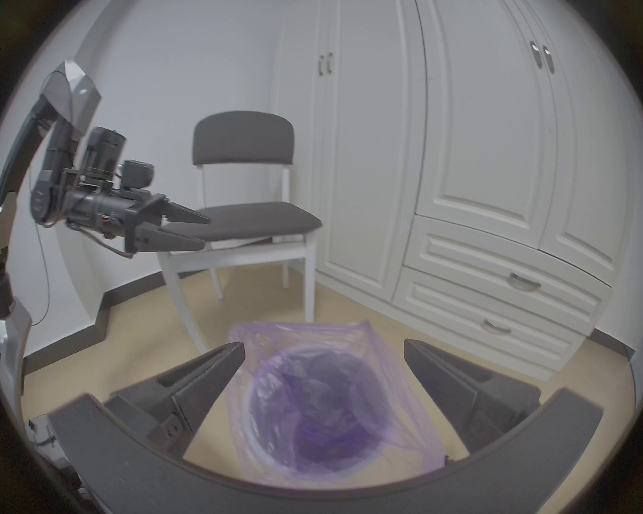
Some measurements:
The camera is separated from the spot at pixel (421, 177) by 46 cm.
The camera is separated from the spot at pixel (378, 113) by 46 cm.
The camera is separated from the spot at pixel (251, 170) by 92 cm.
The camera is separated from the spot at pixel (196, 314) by 65 cm.
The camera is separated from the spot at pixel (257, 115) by 51 cm.
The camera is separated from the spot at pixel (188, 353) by 47 cm.
